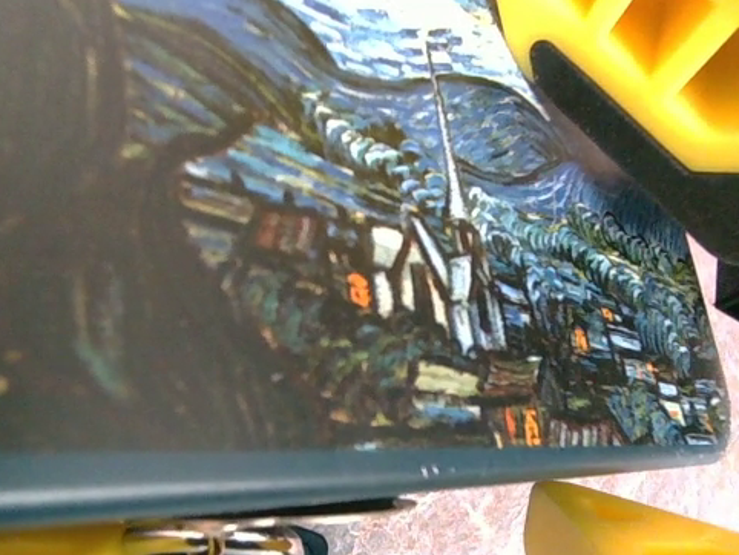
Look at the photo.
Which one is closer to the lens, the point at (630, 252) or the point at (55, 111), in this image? The point at (55, 111).
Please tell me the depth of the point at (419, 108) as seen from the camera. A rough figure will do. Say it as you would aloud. Six centimetres.
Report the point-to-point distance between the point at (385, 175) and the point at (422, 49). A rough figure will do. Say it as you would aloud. Two centimetres.
